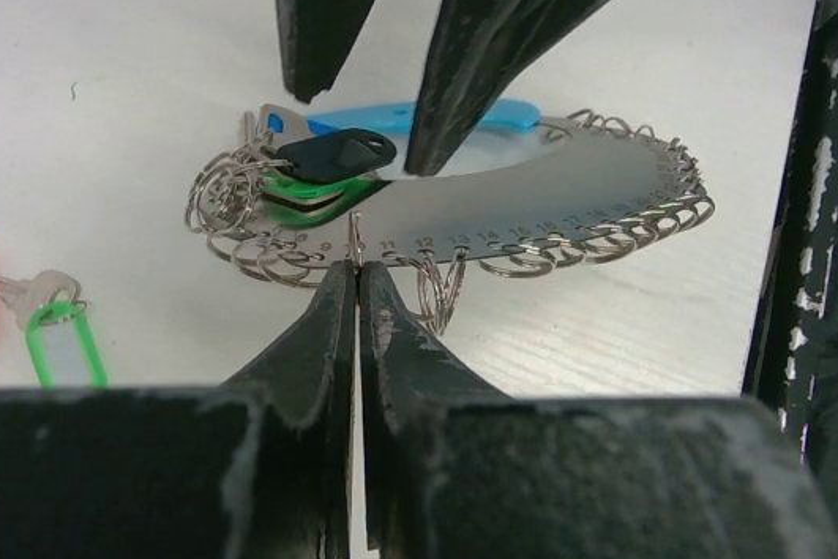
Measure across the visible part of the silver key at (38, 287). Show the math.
True size ≈ 2.4 cm
Opposite edges: (8, 304), (64, 273)
Size in the image = sqrt((64 - 8)^2 + (304 - 273)^2) = 64 px
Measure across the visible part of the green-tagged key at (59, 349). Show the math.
True size ≈ 2.4 cm
Opposite edges: (31, 358), (93, 339)
Size in the image = sqrt((93 - 31)^2 + (358 - 339)^2) = 65 px
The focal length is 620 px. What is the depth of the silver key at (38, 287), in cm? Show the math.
Depth = focal length * true size / size in the image = 620 * 2.4 / 64 = 23.2 cm
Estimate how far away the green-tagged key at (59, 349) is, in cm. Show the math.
Depth = focal length * true size / size in the image = 620 * 2.4 / 65 = 22.9 cm
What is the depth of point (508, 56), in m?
0.120
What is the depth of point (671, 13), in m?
0.298
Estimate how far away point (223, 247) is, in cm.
25.1
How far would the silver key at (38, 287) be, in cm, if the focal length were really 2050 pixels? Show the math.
Depth = focal length * true size / size in the image = 2050 * 2.4 / 64 = 76.9 cm
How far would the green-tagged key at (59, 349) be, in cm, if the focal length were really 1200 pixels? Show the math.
Depth = focal length * true size / size in the image = 1200 * 2.4 / 65 = 44.3 cm
